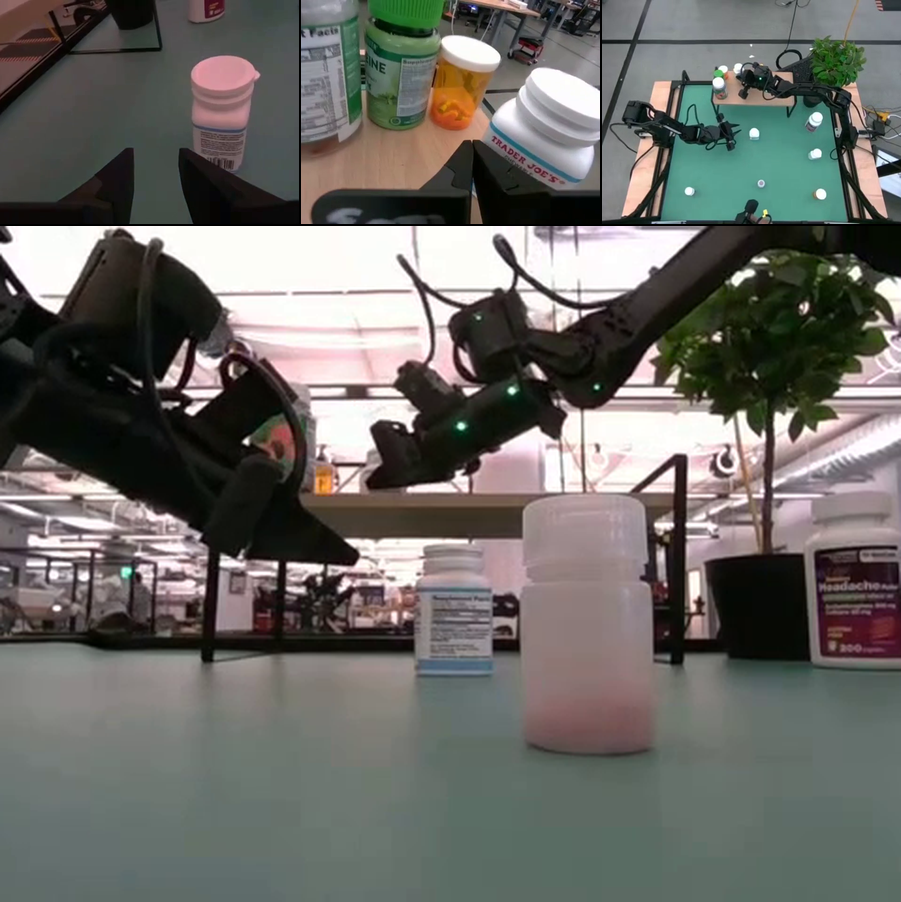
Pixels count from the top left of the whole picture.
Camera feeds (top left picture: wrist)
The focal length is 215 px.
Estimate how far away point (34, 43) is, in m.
3.10
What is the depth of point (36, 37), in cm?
326.4
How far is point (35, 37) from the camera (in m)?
3.27
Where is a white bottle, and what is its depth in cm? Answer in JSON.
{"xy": [221, 113], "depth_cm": 13.6}
